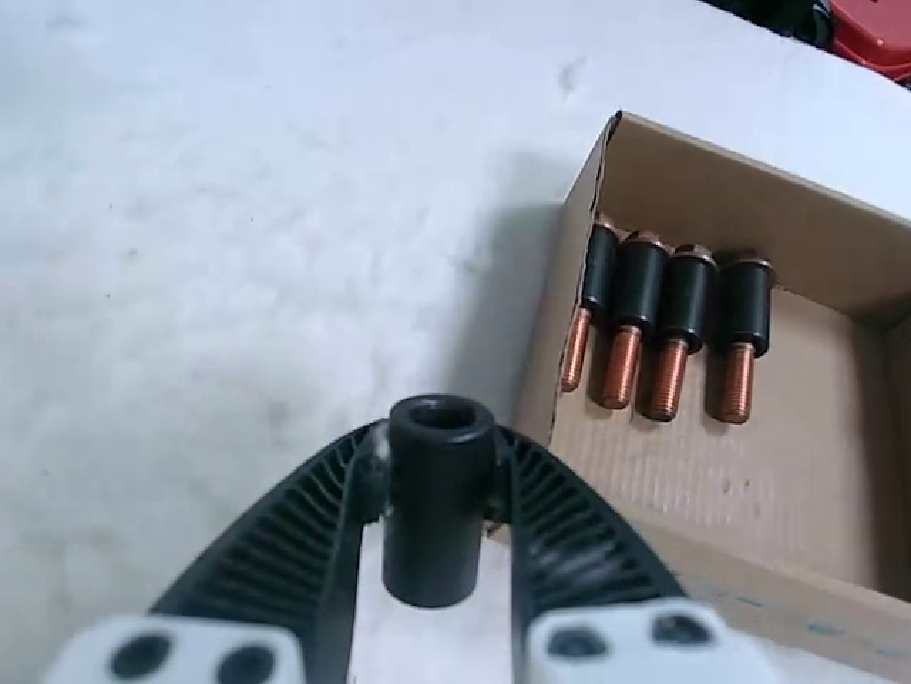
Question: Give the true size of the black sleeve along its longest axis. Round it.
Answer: Approximately 2 inches

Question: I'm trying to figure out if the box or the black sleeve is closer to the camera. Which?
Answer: The black sleeve

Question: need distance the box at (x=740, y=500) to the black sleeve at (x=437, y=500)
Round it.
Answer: Approximately 5 inches

